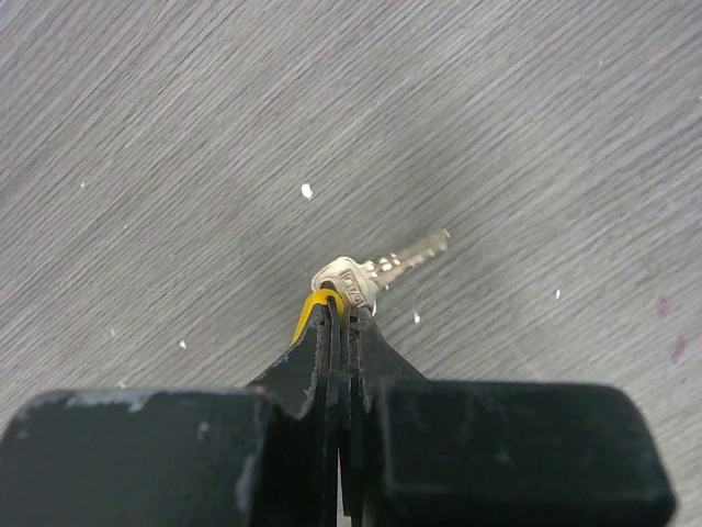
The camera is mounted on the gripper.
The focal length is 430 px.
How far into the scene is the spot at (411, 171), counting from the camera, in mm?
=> 153mm.
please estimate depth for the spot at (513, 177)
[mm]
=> 147mm.
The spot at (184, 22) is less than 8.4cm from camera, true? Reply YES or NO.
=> NO.
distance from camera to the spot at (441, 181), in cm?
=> 15.2cm.
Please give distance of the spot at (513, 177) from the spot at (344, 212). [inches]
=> 2.4in.
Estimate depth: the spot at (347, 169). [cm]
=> 15.7cm.
